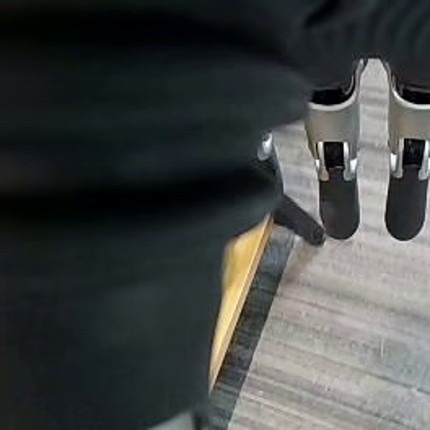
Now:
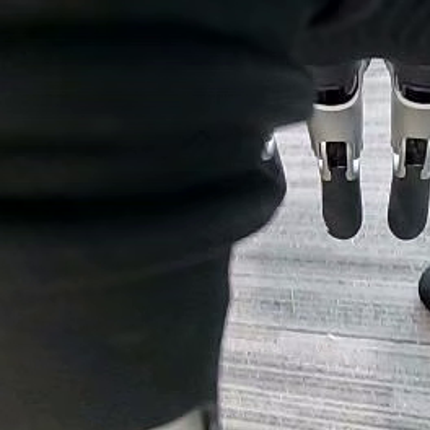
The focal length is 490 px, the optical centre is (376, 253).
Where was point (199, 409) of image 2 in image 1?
on the gripper
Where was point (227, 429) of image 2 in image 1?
out of view
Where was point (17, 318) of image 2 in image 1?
on the gripper
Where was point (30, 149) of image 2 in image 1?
on the gripper
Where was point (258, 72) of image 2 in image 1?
on the gripper
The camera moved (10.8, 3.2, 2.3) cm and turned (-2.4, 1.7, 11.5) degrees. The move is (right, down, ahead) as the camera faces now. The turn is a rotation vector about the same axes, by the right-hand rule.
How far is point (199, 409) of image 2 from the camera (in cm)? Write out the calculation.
Same point in image 1: it moves with the camera, so can't triangulate
Depth by eye ≈ 6.1 cm
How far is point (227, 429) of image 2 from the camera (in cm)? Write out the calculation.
Same point in image 1: out of view, so can't triangulate
Depth by eye ≈ 57.7 cm
